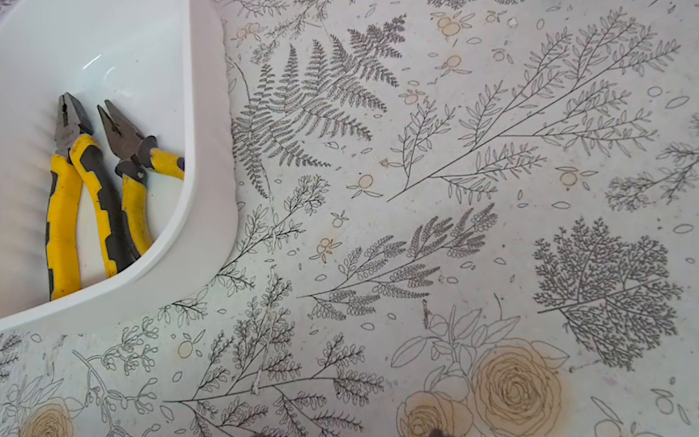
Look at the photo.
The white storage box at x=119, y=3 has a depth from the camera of 34 cm.
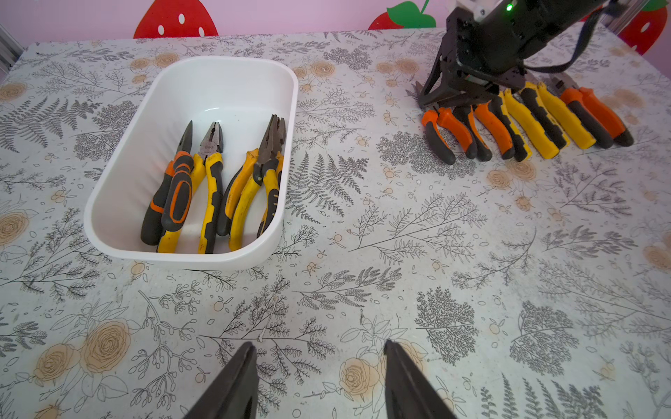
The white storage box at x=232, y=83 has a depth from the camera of 30 cm.
